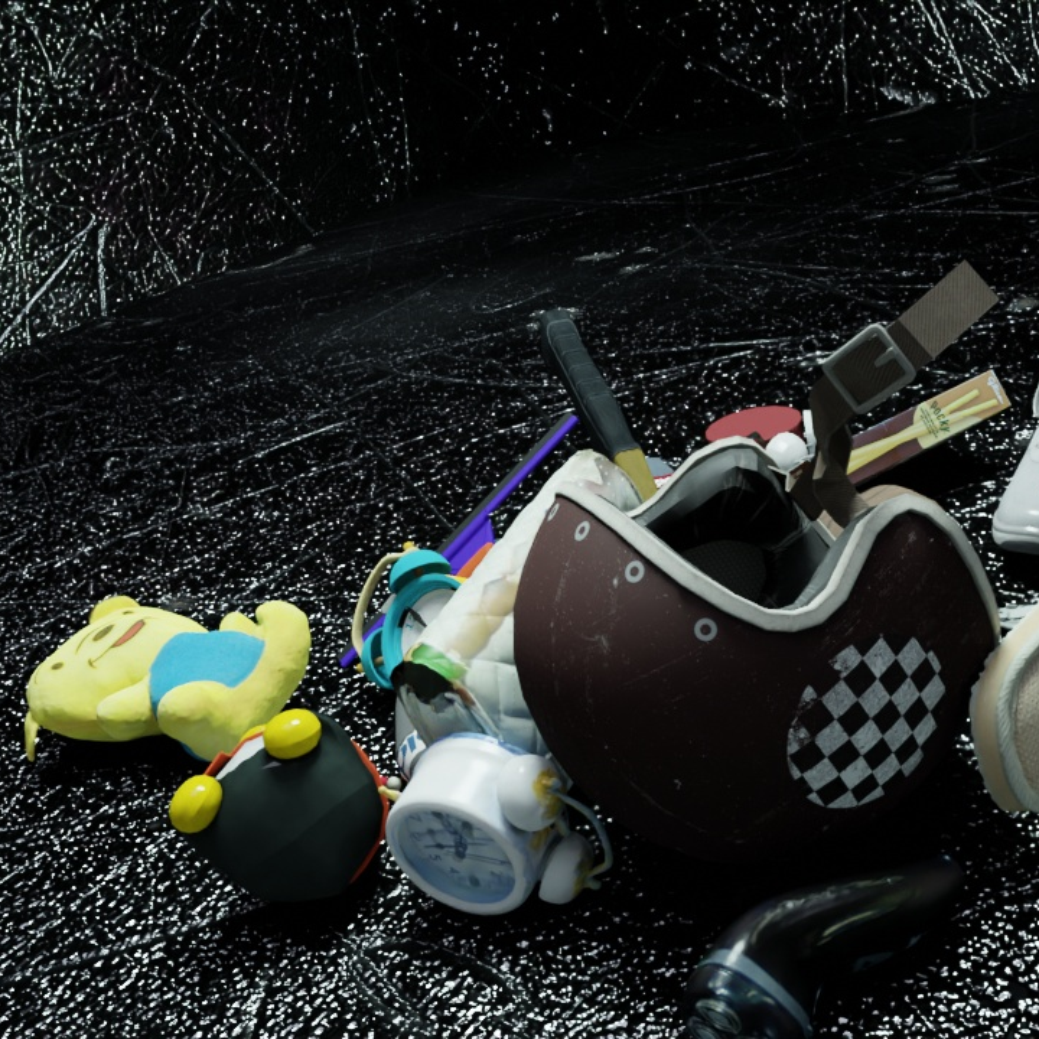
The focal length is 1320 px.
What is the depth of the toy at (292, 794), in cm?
73.0
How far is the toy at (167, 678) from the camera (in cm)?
91.9
